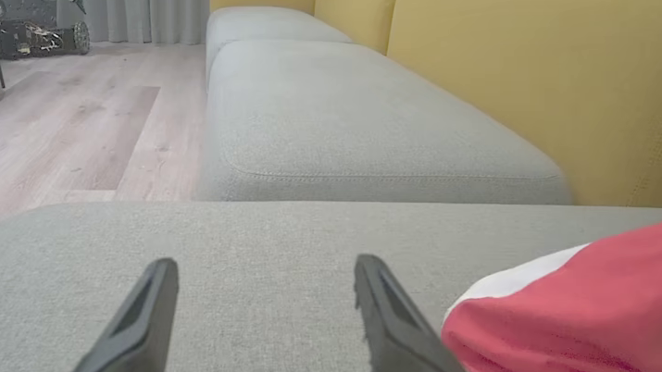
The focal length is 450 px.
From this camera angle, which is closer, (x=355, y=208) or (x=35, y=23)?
(x=355, y=208)

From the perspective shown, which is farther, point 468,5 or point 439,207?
point 468,5

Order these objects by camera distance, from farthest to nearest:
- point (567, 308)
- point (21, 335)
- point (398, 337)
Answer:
point (21, 335) > point (567, 308) > point (398, 337)

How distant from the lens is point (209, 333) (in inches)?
10.76

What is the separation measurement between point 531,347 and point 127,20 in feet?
12.623

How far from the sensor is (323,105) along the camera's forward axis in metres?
0.822

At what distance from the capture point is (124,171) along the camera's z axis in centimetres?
134.1

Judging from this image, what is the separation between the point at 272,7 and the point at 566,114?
2.207 meters

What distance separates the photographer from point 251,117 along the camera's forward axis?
2.545 ft

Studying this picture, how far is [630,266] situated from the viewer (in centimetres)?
21.6

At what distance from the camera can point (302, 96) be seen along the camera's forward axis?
873mm

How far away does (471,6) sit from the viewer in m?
1.149

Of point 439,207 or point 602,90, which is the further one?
point 602,90

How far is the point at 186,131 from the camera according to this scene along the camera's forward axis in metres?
1.717

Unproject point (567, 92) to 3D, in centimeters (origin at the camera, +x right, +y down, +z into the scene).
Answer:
(39.1, -15.5, 83.2)

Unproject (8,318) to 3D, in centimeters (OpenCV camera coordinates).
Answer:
(-21.7, 8.9, 26.8)

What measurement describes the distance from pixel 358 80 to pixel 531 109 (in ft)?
1.123

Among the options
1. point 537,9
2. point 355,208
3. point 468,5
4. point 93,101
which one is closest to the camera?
point 355,208

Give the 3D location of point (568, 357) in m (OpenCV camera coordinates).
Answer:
(0.112, 0.082, 0.222)

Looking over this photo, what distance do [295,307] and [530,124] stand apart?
0.749m

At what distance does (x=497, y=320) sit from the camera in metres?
0.246

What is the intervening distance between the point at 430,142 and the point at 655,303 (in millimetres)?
548

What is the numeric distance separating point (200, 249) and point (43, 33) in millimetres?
3116
